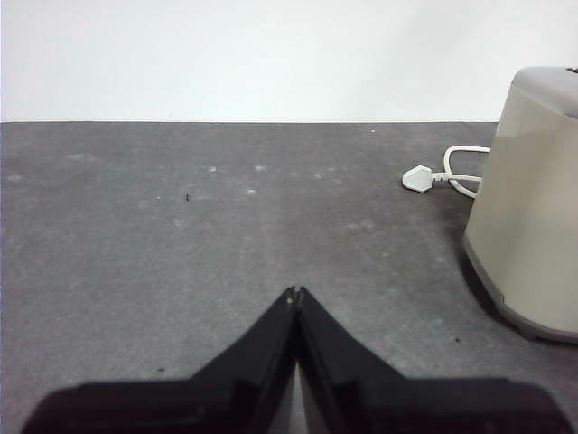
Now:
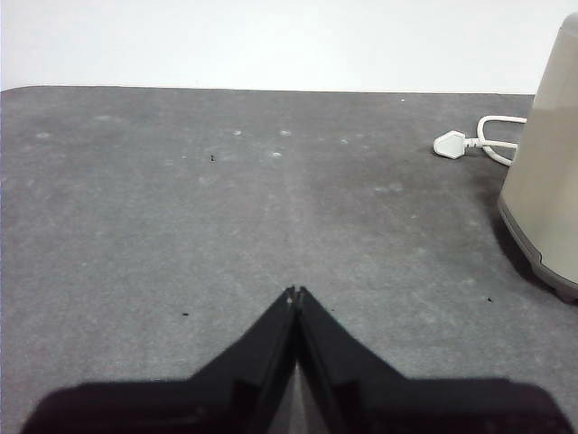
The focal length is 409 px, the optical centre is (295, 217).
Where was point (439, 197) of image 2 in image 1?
[408, 233]
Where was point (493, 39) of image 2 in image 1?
[456, 72]
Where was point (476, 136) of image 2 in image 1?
[442, 168]
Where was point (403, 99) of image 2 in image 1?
[373, 130]
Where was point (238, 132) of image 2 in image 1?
[213, 169]
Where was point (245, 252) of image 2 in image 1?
[221, 299]
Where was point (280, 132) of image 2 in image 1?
[254, 167]
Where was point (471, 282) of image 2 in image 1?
[440, 322]
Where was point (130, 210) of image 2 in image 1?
[104, 257]
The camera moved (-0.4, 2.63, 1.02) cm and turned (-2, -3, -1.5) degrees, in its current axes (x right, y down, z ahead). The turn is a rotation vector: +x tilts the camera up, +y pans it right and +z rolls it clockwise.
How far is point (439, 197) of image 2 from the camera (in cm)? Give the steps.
Match in image 1: (408, 233)
Lens distortion: small
With the camera's turn undone = (408, 233) rotated by (2, 3, 1.5) degrees = (431, 222)
Parallax in y = 222 - 197 = 25 px
Pixels from centre = 222 - 217 = 5 px
Depth = (focal length · move down - pixels from centre · move ahead) / parallax = (409 · 2.63 - 5 · 1.02) / 25 = (1075.67 - 5.1) / 25 = 1070.57 / 25 = 42.8 cm
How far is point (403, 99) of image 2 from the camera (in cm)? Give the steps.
Match in image 1: (373, 130)
Lens distortion: small
With the camera's turn undone = (373, 130) rotated by (2, 3, 1.5) degrees = (399, 116)
Parallax in y = 116 - 99 = 17 px
Pixels from centre = 116 - 217 = -101 px
Depth = (focal length · move down - pixels from centre · move ahead) / parallax = (409 · 2.63 - (-101) · 1.02) / 17 = (1075.67 - (-103.02)) / 17 = 1178.69 / 17 = 69.3 cm
